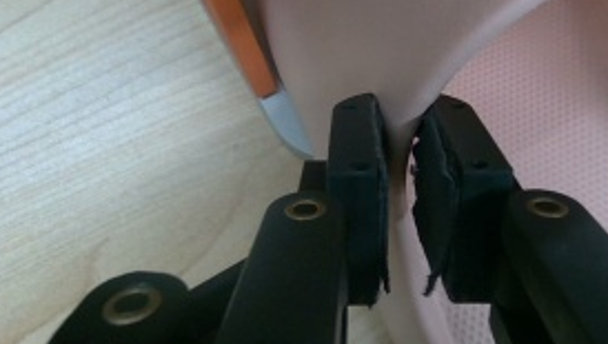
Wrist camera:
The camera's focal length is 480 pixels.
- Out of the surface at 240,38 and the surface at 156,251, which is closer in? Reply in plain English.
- The surface at 240,38.
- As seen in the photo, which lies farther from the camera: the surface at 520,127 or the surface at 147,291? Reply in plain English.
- The surface at 520,127 is deeper.
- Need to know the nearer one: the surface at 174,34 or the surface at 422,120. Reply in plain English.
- The surface at 422,120 is closer to the camera.
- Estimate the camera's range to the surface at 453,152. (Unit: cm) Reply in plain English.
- Somewhere near 8.4 centimetres.
